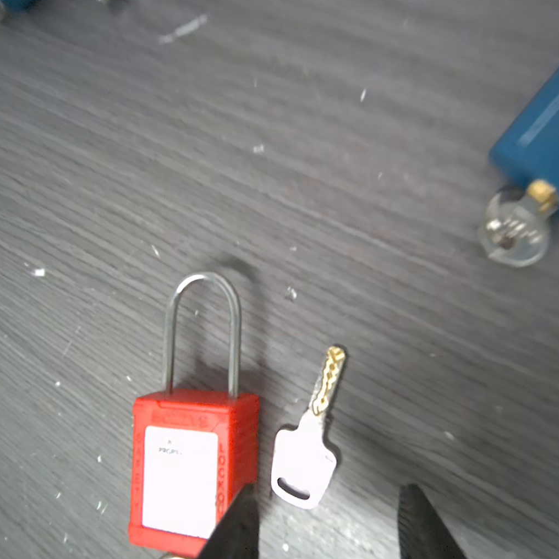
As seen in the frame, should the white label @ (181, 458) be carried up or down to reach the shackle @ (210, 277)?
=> up
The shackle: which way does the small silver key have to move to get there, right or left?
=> left
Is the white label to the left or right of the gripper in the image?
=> left
